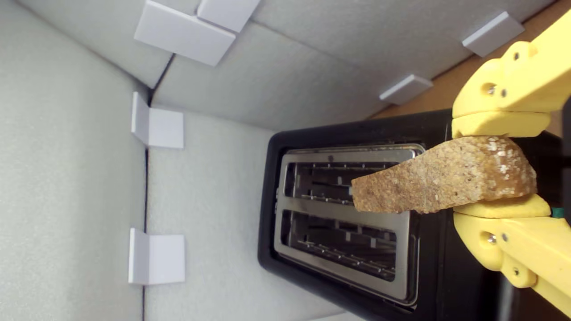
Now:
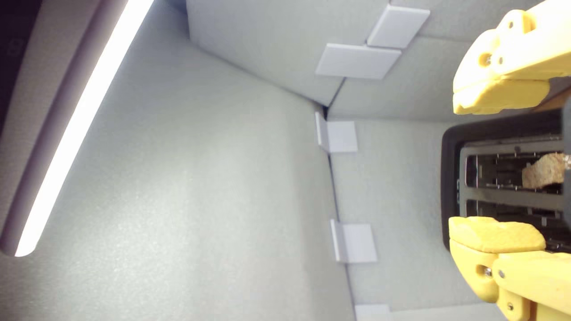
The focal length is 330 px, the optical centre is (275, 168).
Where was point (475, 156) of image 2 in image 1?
[295, 164]
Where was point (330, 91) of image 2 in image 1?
[155, 69]
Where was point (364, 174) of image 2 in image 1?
[187, 175]
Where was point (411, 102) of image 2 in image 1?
[246, 103]
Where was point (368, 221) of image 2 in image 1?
[183, 230]
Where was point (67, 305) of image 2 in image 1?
out of view
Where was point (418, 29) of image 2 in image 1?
[252, 12]
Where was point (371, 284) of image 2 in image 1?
[174, 307]
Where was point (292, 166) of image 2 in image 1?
[80, 152]
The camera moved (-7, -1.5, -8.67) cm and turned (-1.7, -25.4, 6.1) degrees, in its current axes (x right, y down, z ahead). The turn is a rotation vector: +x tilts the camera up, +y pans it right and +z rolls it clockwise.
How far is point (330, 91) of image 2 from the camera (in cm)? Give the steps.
Match in image 1: (155, 69)
Lens distortion: small
With the camera's turn undone = (155, 69) rotated by (1.7, 25.4, -6.1) degrees = (296, 70)
Shift in x = 296 - 330 = -34 px
Pixels from centre = 296 - 275 = 21 px
Depth = (focal length × move right - pixels from centre × move ahead) / shift = (330 × (-7) - 21 × (-8.67)) / (-34) = (-2310 - (-182.07)) / (-34) = -2127.93 / (-34) = 62.6 cm
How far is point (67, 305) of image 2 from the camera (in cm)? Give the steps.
Match in image 1: out of view, so can't triangulate
Estimated depth ≈ 27.7 cm
